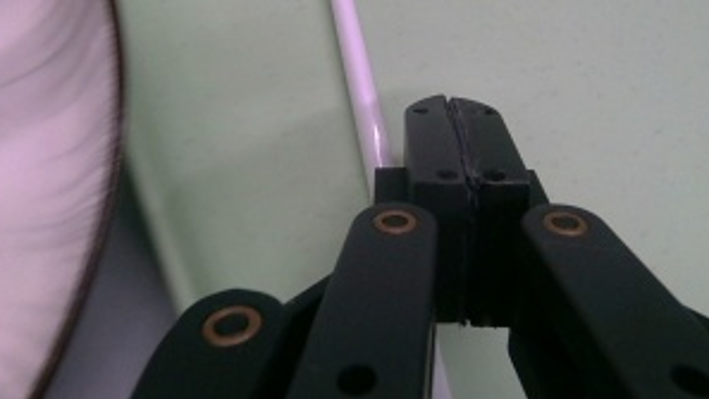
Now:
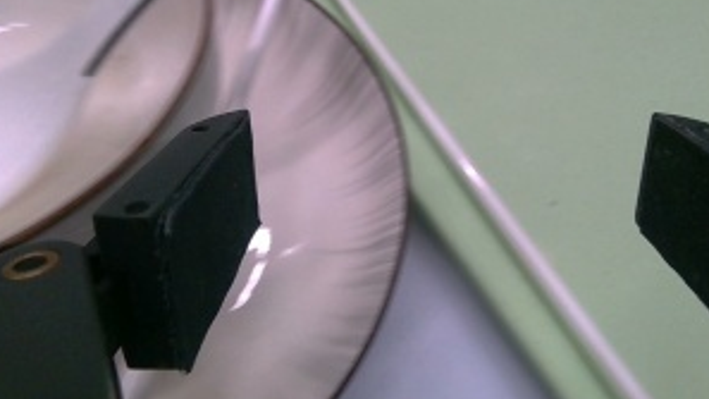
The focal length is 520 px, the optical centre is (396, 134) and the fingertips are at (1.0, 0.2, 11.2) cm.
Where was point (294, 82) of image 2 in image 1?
[7, 1]
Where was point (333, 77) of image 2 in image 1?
[60, 11]
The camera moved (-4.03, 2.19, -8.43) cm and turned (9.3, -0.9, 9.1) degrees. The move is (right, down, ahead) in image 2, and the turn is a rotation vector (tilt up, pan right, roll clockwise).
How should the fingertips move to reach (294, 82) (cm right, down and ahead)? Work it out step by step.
In image 1: (7, 1)
Lens distortion: small
Corrected for the turn = (7, 1) rotated by (-9.3, 0.9, -9.1) degrees = (17, 149)
Disparity in x = 17 − 294 = -277 px
Pixels from centre = 17 − 396 = -379 px
Depth = (focal length × move right − pixels from centre × move ahead) ÷ disparity = (520 × (-4.03) − (-379) × (-8.43)) ÷ (-277) = (-2095.6 − 3194.97) ÷ (-277) = -5290.57 ÷ (-277) = 19.1 cm
Right of the camera = (x − centre x) × depth ÷ focal length = (294 − 396) × 19.1 ÷ 520 = -3.7 cm
Down from the camera = (y − centre y) × depth ÷ focal length = (82 − 134) × 19.1 ÷ 520 = -1.9 cm
From the fingertips = (right, down, depth) − fingertips = (-3.7, -1.9, 19.1) − (1.0, 0.2, 11.2) = (-4.7, -2.1, 7.9) cm
Between the fingers? no
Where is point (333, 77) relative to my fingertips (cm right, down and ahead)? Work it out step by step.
In image 1: (60, 11)
Lens distortion: small
Corrected for the turn = (60, 11) rotated by (-9.3, 0.9, -9.1) degrees = (69, 150)
Disparity in x = 69 − 333 = -264 px
Pixels from centre = 69 − 396 = -327 px
Depth = (focal length × move right − pixels from centre × move ahead) ÷ disparity = (520 × (-4.03) − (-327) × (-8.43)) ÷ (-264) = (-2095.6 − 2756.61) ÷ (-264) = -4852.21 ÷ (-264) = 18.4 cm
Right of the camera = (x − centre x) × depth ÷ focal length = (333 − 396) × 18.4 ÷ 520 = -2.2 cm
Down from the camera = (y − centre y) × depth ÷ focal length = (77 − 134) × 18.4 ÷ 520 = -2.0 cm
From the fingertips = (right, down, depth) − fingertips = (-2.2, -2.0, 18.4) − (1.0, 0.2, 11.2) = (-3.2, -2.2, 7.2) cm
Between the fingers? no
